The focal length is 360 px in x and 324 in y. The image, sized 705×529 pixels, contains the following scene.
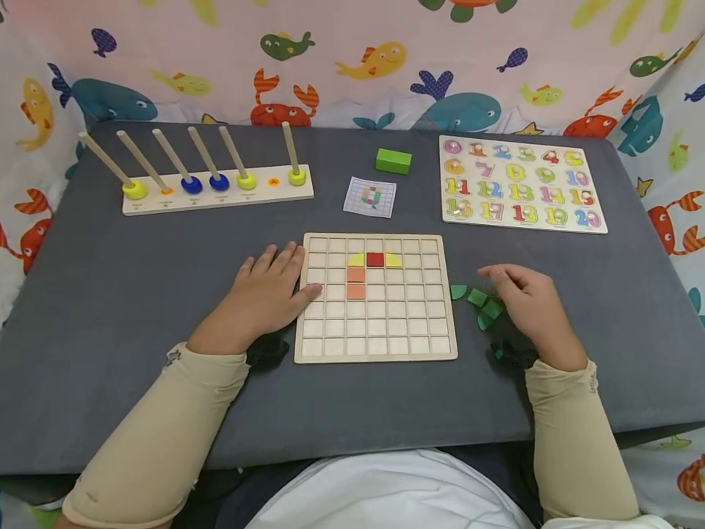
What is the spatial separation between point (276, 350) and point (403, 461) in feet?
0.733

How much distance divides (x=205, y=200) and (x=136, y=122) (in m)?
0.286

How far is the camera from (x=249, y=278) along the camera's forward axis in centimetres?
50.9

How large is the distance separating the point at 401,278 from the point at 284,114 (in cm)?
42.1

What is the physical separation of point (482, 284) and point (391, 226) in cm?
18.2

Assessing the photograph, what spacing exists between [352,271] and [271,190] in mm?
219

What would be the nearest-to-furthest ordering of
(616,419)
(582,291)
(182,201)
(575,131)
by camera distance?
(616,419) → (582,291) → (182,201) → (575,131)

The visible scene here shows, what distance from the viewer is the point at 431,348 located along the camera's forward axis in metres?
0.489

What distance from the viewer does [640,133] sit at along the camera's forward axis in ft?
2.282

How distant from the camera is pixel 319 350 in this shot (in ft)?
1.627

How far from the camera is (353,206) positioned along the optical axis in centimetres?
61.5

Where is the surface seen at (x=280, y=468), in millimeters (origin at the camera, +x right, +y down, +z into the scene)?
(-96, 307, 500)

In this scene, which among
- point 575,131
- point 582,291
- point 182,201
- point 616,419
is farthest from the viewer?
point 575,131

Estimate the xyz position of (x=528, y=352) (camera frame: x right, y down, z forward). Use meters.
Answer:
(0.231, 0.129, 0.446)

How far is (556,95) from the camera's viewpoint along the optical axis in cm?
62.9

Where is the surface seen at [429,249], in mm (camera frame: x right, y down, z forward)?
(125, -28, 567)

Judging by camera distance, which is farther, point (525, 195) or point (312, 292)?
point (525, 195)

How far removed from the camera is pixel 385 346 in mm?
495

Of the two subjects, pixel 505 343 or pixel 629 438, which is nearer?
pixel 505 343

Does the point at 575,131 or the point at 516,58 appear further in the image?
the point at 575,131

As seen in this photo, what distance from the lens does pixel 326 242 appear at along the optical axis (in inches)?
22.69

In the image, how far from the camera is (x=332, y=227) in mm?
591

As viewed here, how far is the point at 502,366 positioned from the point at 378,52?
56.3 cm
